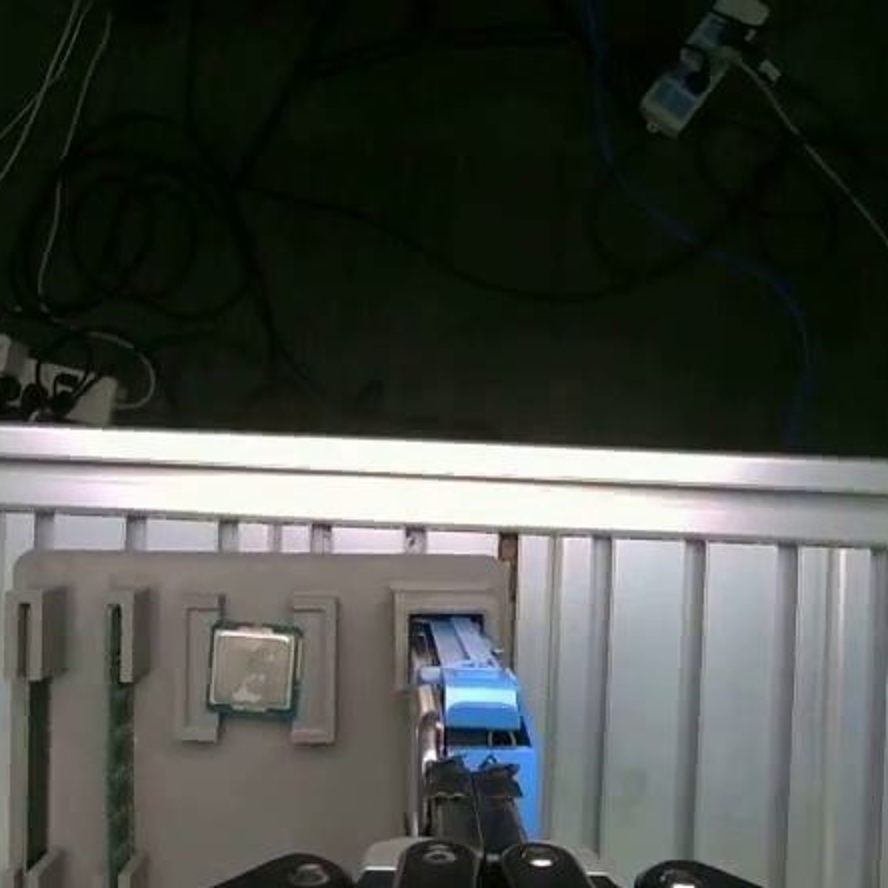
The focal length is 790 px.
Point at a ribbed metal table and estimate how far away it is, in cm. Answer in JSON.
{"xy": [753, 659], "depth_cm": 33.4}
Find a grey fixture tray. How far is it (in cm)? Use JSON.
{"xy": [351, 795], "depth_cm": 32.4}
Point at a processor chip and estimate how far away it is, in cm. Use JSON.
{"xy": [255, 667], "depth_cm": 31.5}
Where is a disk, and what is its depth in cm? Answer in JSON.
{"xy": [473, 699], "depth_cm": 18.4}
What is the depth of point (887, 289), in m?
1.16
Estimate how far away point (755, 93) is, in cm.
115.8
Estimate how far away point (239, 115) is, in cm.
116.7
